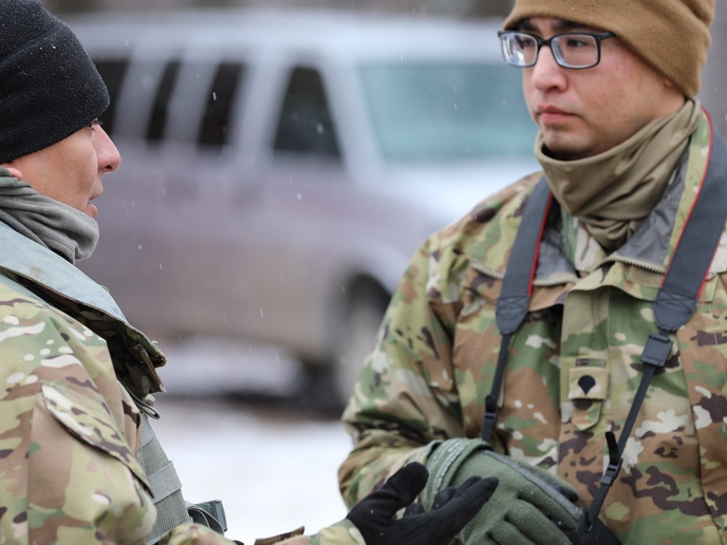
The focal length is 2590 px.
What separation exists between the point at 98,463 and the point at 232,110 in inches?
499

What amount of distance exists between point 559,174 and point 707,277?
0.43m

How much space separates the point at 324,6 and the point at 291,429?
5253cm

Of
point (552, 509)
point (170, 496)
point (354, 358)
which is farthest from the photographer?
point (354, 358)

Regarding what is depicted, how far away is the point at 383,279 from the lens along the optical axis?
545 inches

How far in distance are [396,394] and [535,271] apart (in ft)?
1.42

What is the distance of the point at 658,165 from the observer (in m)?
5.26

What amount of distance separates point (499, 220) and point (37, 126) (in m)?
1.78

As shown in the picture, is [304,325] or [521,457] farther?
[304,325]

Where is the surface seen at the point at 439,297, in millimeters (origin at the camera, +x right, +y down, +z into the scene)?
(162, 53, 5560)

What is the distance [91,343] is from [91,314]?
0.91ft

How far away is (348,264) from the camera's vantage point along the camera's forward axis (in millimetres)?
14416

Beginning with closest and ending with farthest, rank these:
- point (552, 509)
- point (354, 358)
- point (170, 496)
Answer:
point (170, 496), point (552, 509), point (354, 358)

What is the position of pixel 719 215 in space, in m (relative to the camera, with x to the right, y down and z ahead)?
(0.70, -0.11, 5.09)

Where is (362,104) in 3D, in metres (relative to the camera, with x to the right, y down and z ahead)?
(0.00, -0.94, 14.49)

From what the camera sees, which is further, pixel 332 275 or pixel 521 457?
pixel 332 275

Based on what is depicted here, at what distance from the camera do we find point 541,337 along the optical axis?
17.4 feet

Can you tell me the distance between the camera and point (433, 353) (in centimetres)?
557

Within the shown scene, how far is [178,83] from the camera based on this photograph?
17.0 metres

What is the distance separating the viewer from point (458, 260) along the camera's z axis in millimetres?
5599

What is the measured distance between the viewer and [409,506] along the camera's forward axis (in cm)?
481

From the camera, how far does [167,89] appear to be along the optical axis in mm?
17199

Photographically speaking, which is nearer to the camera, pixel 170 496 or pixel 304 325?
pixel 170 496
